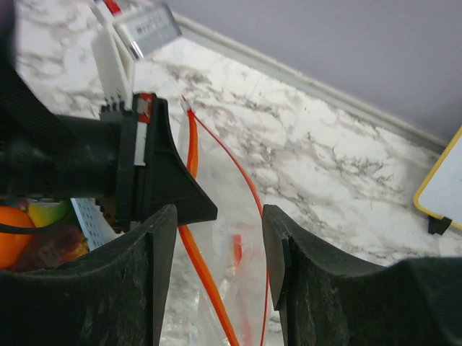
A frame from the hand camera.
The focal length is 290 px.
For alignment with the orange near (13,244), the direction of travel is left.
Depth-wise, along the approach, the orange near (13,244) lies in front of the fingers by 0.077 m.
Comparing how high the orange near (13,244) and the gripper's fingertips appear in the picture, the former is lower.
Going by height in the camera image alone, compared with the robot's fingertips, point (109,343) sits lower.
